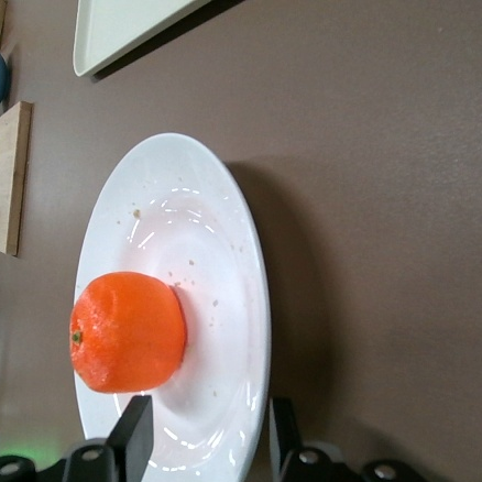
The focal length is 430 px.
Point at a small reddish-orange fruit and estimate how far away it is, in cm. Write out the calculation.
Location: (129, 332)
Edge pixels: (129, 272), (129, 393)
Size in pixels = 393 - 272 = 121 px
Real size ≈ 6.9 cm
Depth = focal length * real size / size in pixels = 430 * 6.9 / 121 = 24.5 cm
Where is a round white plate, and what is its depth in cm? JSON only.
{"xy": [217, 275], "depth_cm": 23.8}
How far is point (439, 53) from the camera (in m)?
0.15
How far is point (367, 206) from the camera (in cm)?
17.4
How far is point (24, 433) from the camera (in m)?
0.57
